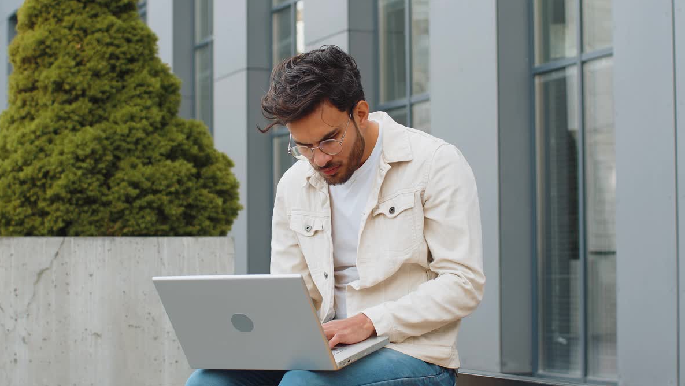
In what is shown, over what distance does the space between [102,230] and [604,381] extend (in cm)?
374

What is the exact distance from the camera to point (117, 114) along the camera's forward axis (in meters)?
5.19

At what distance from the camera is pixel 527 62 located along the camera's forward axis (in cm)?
695

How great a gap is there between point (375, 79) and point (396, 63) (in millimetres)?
267

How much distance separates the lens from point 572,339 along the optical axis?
263 inches

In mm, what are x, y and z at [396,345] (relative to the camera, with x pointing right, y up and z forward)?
(167, -469, 2663)

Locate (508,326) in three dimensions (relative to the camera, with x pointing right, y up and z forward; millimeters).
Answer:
(1300, -1038, 6775)

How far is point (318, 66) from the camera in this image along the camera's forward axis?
2.76 metres

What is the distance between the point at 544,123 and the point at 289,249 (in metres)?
4.24

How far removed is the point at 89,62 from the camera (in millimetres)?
5243

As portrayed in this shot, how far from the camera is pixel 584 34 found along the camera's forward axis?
6629mm

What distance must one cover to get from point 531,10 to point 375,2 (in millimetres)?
2104

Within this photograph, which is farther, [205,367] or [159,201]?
[159,201]

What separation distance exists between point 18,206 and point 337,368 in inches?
120

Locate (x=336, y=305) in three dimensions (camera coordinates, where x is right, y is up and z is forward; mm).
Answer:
(-22, -388, 3000)

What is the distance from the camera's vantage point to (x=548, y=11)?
691 cm

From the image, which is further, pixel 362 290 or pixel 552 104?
pixel 552 104

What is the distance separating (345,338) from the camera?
2.58 metres

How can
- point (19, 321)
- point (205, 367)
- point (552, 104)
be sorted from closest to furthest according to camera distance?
point (205, 367) → point (19, 321) → point (552, 104)

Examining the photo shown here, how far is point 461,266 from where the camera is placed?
8.80 ft

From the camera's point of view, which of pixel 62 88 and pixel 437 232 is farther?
pixel 62 88

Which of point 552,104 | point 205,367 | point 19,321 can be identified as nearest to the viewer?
point 205,367

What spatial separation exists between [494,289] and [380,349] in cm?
425
